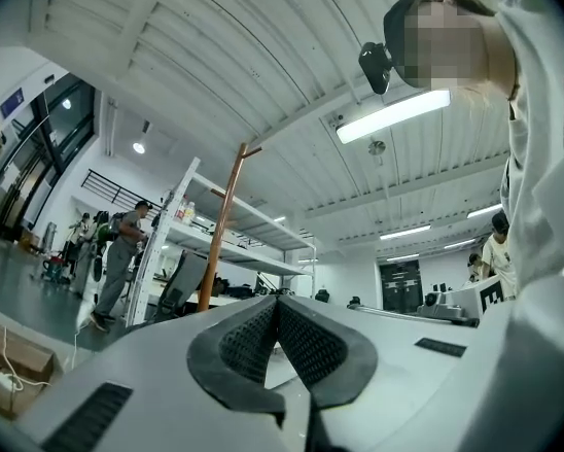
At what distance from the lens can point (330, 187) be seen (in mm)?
2668

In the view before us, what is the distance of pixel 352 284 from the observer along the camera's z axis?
5.18 m

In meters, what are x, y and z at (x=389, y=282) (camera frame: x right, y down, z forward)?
(4.599, 2.431, 5.748)

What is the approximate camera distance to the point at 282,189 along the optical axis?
2.83m

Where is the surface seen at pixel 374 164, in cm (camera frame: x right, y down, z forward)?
(138.8, -91.9, 205.8)

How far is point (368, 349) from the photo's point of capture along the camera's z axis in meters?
0.05

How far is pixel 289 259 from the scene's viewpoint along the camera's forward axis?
2.61 m

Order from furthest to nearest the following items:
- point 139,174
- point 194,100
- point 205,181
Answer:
point 139,174 → point 194,100 → point 205,181

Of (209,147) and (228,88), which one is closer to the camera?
(228,88)

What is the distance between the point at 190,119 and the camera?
5.039ft

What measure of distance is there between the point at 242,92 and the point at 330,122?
104.7cm

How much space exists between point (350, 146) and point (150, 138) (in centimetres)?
534.0

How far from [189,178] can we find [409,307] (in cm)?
798.0

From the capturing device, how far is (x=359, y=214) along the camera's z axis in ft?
11.09

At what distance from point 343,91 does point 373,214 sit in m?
2.86

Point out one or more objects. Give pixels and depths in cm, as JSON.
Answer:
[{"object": "coat rack", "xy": [219, 231], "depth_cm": 48.3}]

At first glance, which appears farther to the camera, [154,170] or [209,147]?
[154,170]

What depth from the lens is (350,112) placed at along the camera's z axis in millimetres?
1435
